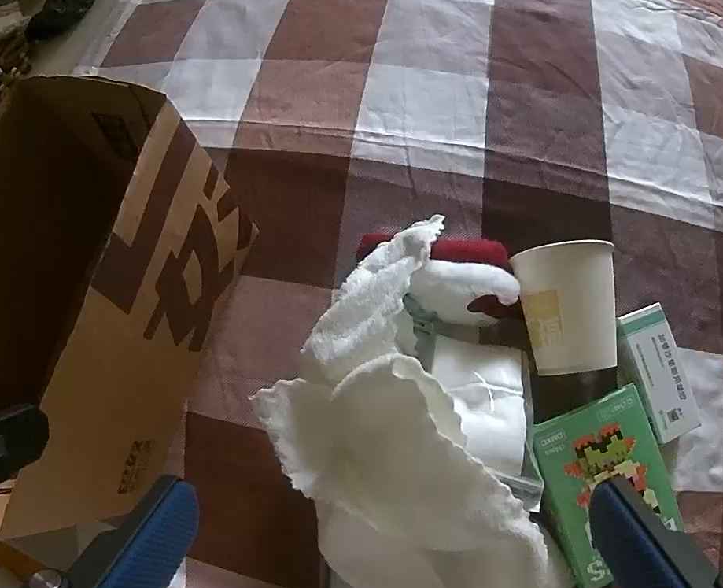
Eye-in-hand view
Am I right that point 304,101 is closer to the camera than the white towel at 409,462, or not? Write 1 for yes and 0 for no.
0
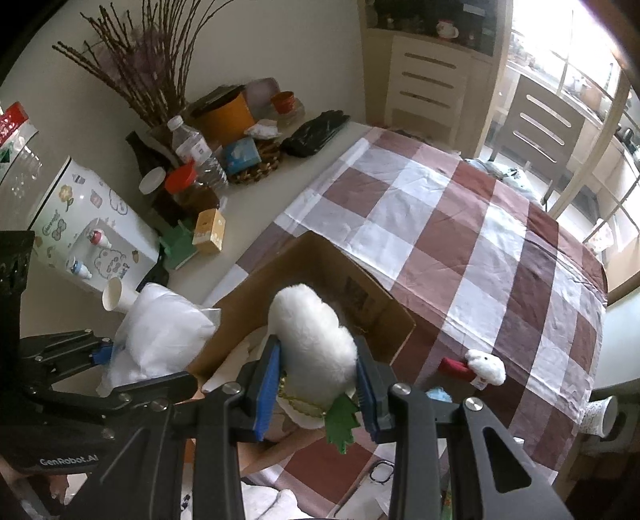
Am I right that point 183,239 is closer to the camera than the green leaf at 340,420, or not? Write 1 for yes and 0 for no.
0
